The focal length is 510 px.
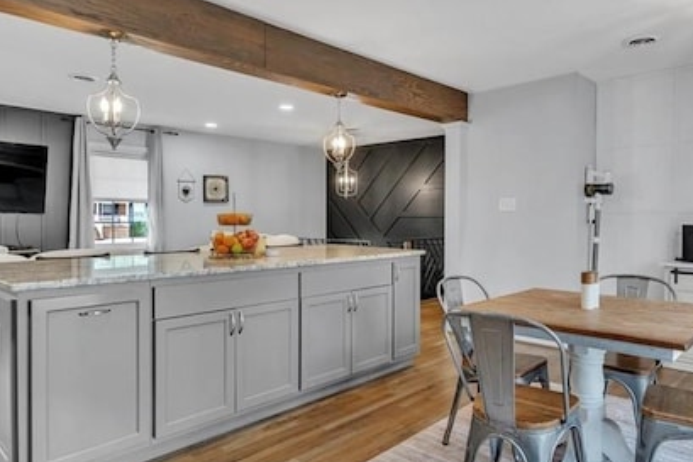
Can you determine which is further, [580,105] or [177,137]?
[177,137]

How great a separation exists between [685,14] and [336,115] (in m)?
4.02

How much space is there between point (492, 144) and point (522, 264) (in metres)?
1.28

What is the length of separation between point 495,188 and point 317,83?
2310mm

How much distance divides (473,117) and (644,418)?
3892 millimetres

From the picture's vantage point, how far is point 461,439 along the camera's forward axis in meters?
2.82

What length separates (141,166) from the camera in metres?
7.53

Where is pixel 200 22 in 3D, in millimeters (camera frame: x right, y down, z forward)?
(-859, -1244, 3083)

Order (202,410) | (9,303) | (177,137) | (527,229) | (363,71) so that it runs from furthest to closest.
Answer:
(177,137), (527,229), (363,71), (202,410), (9,303)

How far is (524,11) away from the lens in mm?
3127

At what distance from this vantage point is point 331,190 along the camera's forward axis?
9547mm

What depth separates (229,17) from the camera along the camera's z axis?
3.22 metres

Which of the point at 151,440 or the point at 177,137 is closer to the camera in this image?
the point at 151,440

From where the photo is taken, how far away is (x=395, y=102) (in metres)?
4.45

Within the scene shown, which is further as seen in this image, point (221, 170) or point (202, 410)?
point (221, 170)

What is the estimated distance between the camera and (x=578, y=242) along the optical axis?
454cm

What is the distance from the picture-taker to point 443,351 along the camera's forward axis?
15.2ft

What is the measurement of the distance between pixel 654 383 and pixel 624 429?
0.64 metres

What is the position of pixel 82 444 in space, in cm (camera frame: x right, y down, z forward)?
(-120, 97, 242)

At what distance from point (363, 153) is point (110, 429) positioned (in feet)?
22.6

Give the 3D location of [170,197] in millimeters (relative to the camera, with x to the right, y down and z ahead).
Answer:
(-2581, -507, 7714)

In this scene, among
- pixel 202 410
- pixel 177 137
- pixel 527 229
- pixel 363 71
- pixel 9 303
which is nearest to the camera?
pixel 9 303

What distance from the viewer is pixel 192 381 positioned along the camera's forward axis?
110 inches
